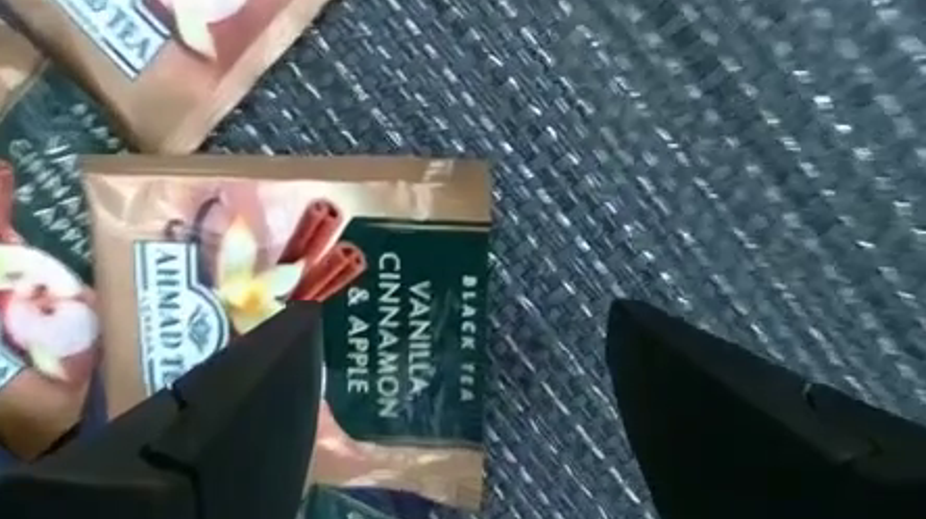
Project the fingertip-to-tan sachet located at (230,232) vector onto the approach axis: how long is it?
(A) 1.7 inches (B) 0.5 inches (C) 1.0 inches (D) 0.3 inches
(C)
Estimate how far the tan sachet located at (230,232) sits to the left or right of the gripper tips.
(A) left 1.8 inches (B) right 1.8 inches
(A)
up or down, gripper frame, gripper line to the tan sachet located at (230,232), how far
up 0.2 inches
